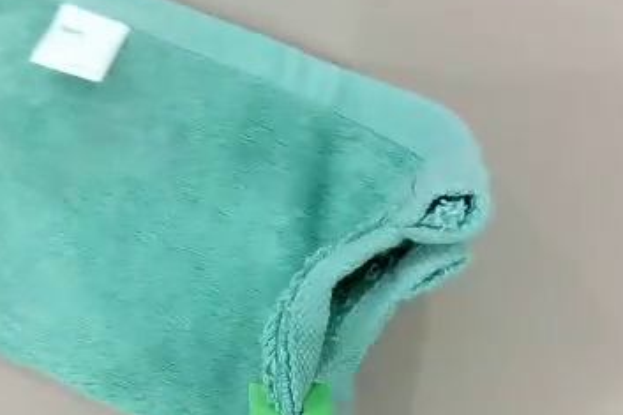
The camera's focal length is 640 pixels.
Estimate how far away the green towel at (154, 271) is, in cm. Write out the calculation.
Actual size ~ 17.9 cm
Opposite edges: (104, 401), (248, 30)
Size in the image = sqrt((248 - 104)**2 + (401 - 30)**2) = 398 px
Depth = focal length * actual size / size in the image = 640 * 17.9 / 398 = 28.8 cm
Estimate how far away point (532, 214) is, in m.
0.27
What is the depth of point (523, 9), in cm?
26.2
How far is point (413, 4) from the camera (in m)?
0.26
